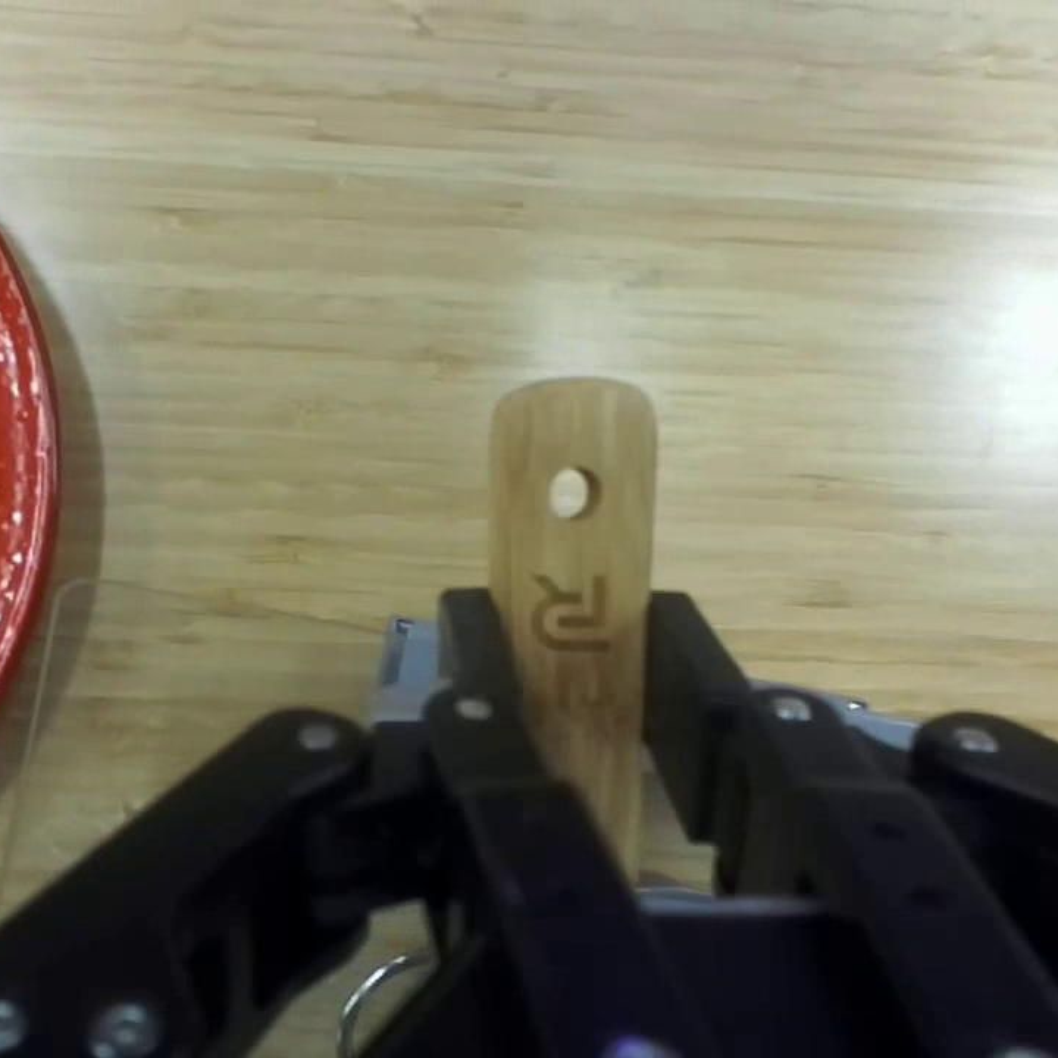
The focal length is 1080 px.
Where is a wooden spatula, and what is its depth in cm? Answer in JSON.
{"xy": [575, 423], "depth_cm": 15.4}
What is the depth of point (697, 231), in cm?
32.3
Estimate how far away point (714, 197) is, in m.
0.324
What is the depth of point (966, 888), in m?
0.089
